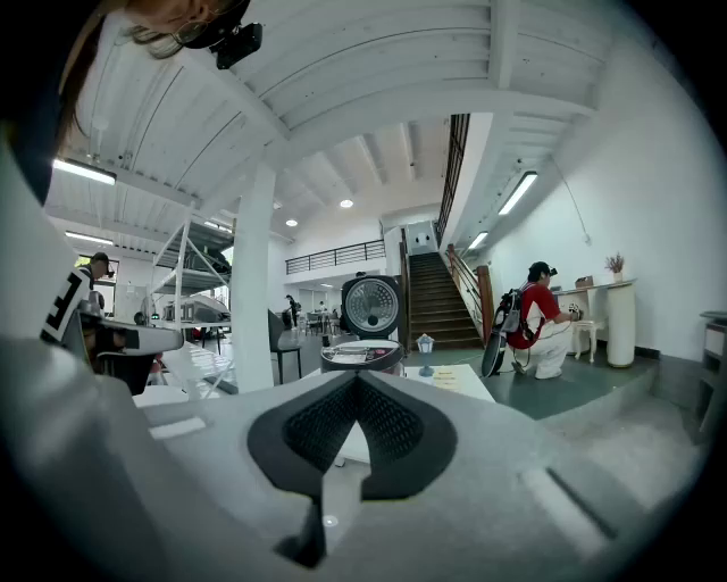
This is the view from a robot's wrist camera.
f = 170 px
The depth of the cooker at (x=364, y=354) is 1.4 feet.
The spot at (x=310, y=192) is at a depth of 19.2 feet.
Of the spot at (x=378, y=208) and the spot at (x=328, y=160), the one with the larger depth is the spot at (x=378, y=208).
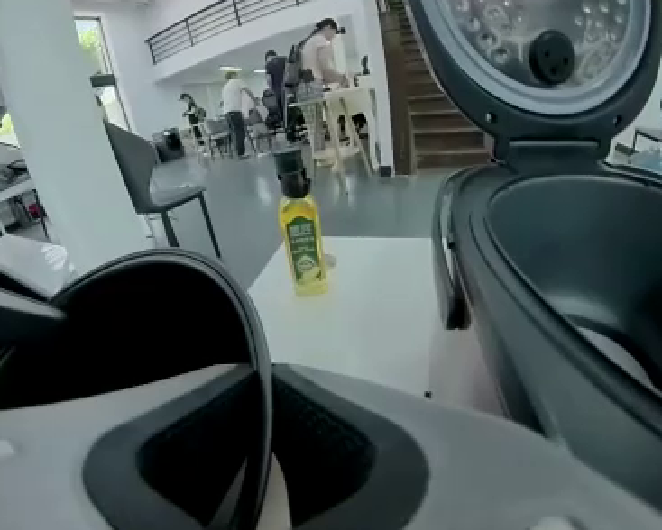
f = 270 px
The depth of the spot at (x=480, y=269) is 0.4 feet.
The spot at (x=175, y=69) is at a depth of 14.2 feet.
Of the pot at (x=116, y=316) and the spot at (x=334, y=155), the one with the larger depth is the spot at (x=334, y=155).
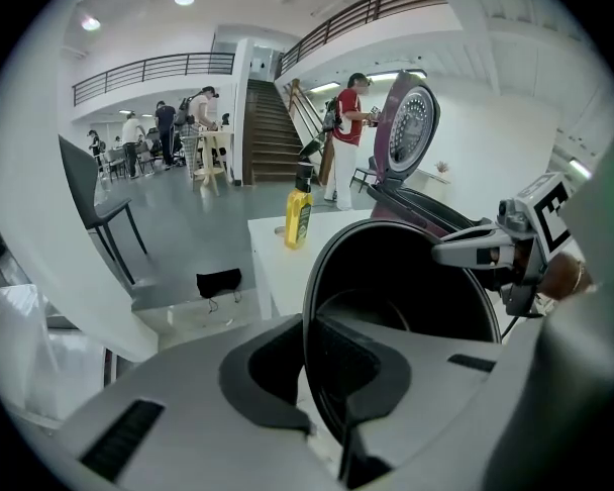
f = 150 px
The depth of the spot at (x=174, y=193) is 5.3 feet.
The spot at (x=313, y=130) is at a depth of 8.4 feet.
Of the spot at (x=242, y=135) and the spot at (x=315, y=284), the one with the larger depth is the spot at (x=242, y=135).
